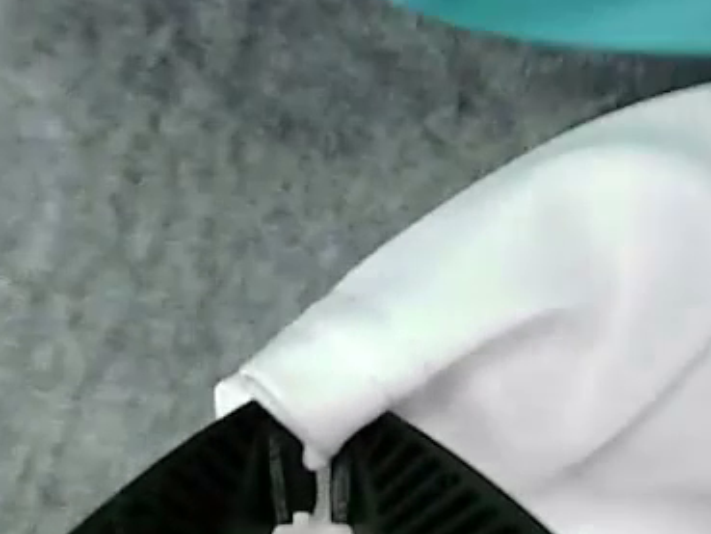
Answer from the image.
How far from the camera would you say the point at (449, 174) is? [mm] Roughly is fine.
156 mm.
Which sits further from the lens, the point at (243, 425) or the point at (546, 182)?
The point at (546, 182).
How far into the scene is the point at (133, 195), counting from the camera? [mm] Roughly is fine.
155 mm.
The point at (434, 51) is how far from the camera? [mm] Roughly is fine.
153 mm.
